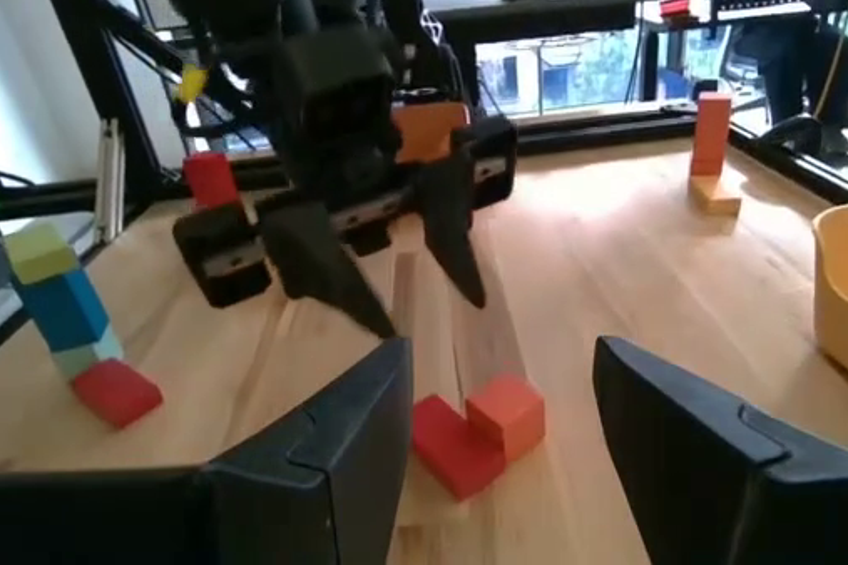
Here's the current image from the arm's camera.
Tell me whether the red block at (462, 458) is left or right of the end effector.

For the red block at (462, 458), it's left.

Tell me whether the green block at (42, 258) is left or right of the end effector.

For the green block at (42, 258), it's left.

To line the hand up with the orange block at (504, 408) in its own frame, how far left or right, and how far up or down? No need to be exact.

The gripper should go 1cm right and 11cm down.

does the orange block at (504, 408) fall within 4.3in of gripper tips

no

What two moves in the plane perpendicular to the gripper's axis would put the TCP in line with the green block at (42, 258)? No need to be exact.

It's 26cm left and 5cm down.

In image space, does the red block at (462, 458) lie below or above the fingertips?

In the frame, the red block at (462, 458) is below the fingertips.

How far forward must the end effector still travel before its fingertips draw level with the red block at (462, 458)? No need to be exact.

About 13cm.

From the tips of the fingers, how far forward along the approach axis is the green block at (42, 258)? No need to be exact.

Close to 20cm.

